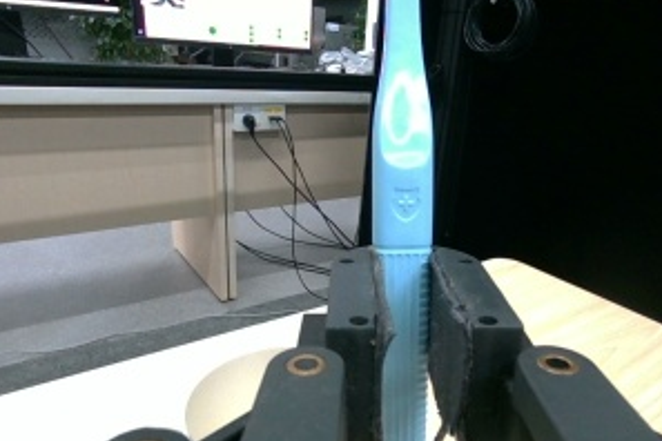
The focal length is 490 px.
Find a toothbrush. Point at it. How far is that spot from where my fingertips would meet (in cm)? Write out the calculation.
Where the fingertips would meet: at (404, 286), depth ~ 11.4 cm
Toothbrush: at (400, 112), depth ~ 9.2 cm
Ahead = object depth - fingertip depth = 9.2 - 11.4 = -2.2 cm
Right of the fingertips ~ -0.3 cm
Down from the fingertips ~ -3.4 cm
Straight-line distance = sqrt(ahead**2 + right**2 + down**2) = sqrt((-2.2)**2 + (-0.3)**2 + (-3.4)**2) = 4.1 cm
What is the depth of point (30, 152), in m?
1.221
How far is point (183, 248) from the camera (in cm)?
199.7
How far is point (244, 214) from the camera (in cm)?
217.1
